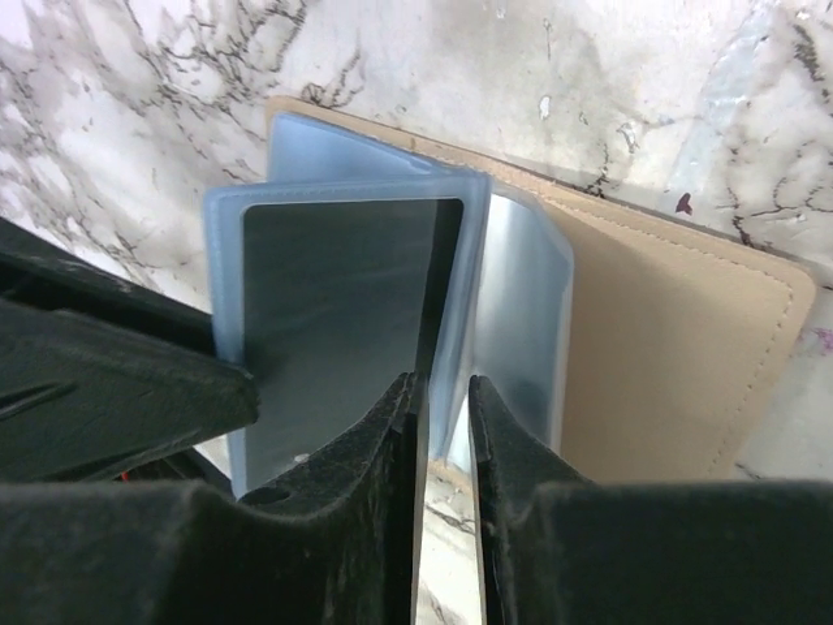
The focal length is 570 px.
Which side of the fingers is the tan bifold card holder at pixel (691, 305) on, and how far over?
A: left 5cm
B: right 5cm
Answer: B
